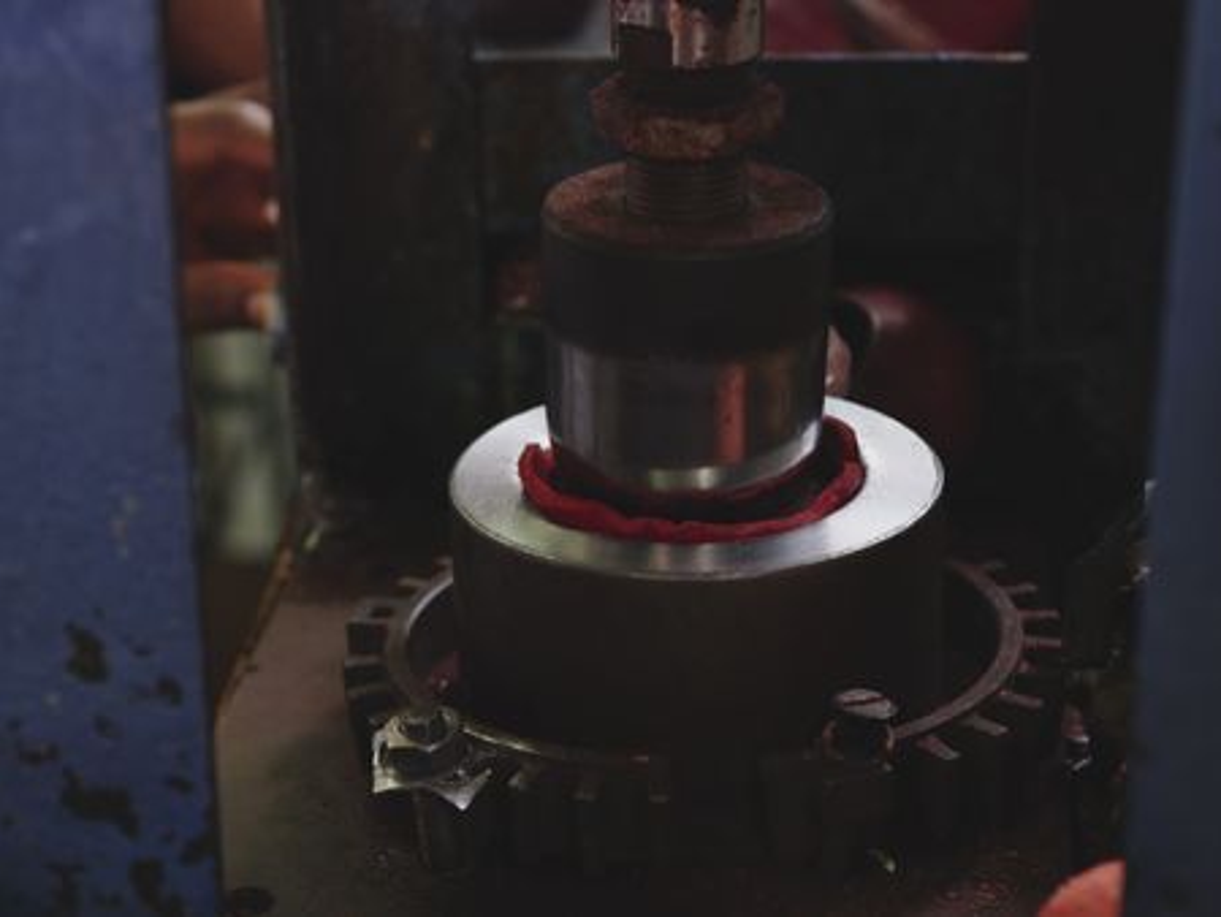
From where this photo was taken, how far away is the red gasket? 1054 mm
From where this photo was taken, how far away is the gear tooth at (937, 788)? 1054 mm
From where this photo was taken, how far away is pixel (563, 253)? 1040 mm
